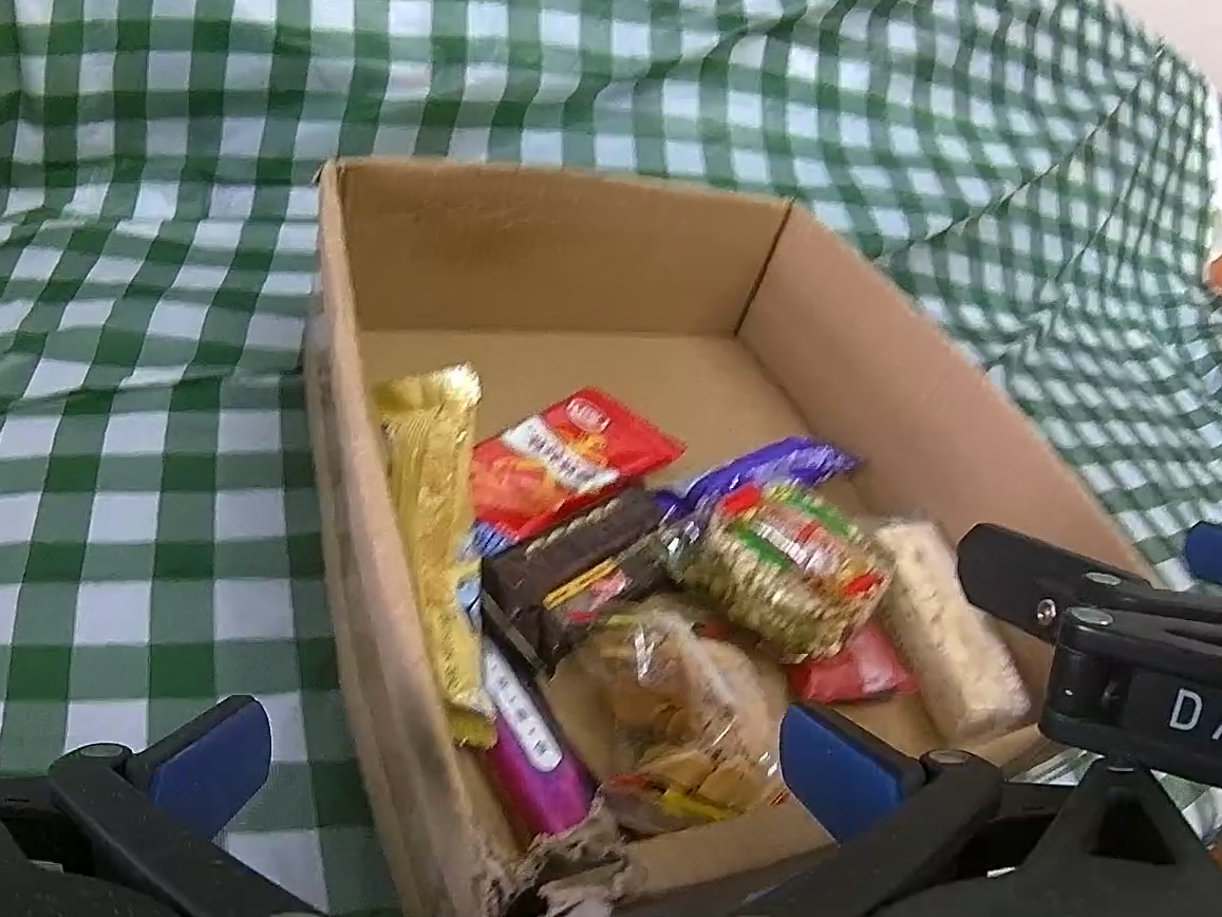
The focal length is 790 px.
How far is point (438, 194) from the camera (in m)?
0.376
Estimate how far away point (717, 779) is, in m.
0.226
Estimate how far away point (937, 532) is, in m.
0.347
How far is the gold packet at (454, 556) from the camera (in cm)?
25.8
